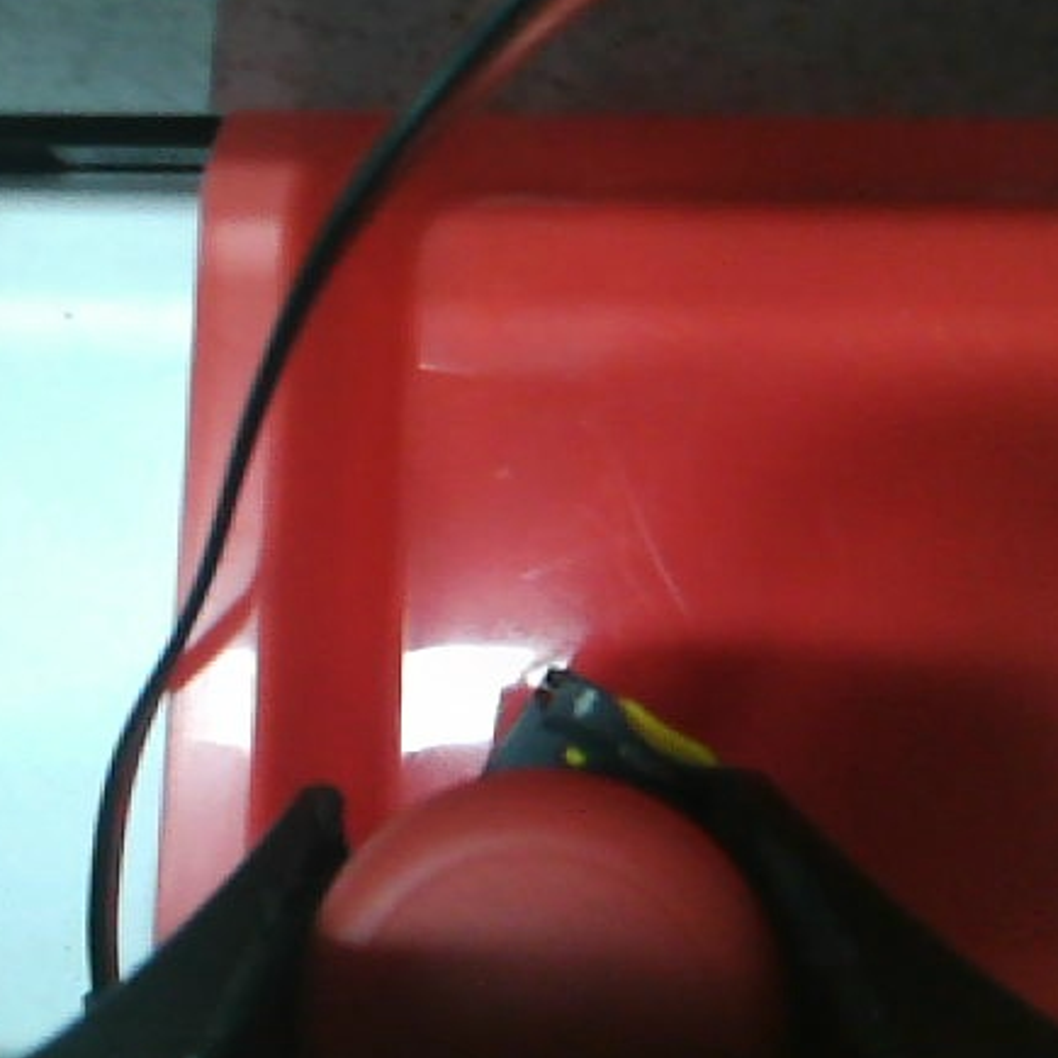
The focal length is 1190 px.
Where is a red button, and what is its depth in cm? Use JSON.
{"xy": [543, 978], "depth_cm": 8.2}
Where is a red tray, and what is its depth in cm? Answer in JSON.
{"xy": [920, 431], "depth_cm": 17.9}
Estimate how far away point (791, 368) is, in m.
0.181
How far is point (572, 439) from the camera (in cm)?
18.4
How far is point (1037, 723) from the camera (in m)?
0.176
